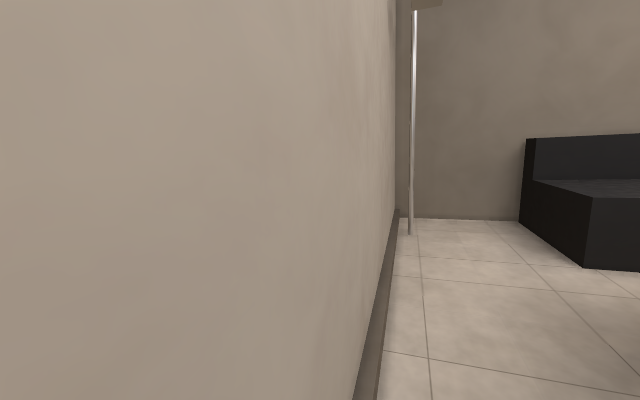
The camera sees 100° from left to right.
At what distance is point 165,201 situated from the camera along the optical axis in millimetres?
151

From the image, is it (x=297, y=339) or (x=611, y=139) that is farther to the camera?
(x=611, y=139)

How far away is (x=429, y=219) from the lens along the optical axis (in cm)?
260.8

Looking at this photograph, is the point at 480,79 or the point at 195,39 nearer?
the point at 195,39

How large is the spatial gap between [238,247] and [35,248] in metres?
0.126

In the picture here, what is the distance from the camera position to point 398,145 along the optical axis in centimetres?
259.7

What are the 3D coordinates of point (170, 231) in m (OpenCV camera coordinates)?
(-0.085, 0.018, 0.154)

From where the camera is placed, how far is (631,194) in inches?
57.11

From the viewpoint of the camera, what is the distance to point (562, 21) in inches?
81.38

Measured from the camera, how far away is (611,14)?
6.489 feet

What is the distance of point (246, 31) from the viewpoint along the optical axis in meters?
0.223

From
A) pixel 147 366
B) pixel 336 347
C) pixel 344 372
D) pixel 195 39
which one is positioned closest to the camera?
pixel 147 366

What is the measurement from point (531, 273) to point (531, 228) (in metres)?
0.851

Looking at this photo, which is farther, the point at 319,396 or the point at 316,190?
the point at 319,396

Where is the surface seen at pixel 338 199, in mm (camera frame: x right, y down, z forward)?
(36, -1, 525)

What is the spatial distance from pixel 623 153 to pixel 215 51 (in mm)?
2836

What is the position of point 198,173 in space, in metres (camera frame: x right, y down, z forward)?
(-0.078, -0.017, 0.174)

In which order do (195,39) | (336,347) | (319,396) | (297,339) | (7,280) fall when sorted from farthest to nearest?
(336,347) → (319,396) → (297,339) → (195,39) → (7,280)

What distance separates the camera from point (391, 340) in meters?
1.017

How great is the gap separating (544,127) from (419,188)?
1.077 metres

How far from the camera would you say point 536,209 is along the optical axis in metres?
2.051

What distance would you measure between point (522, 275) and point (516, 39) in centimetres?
189.6

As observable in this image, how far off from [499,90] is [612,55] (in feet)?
2.412
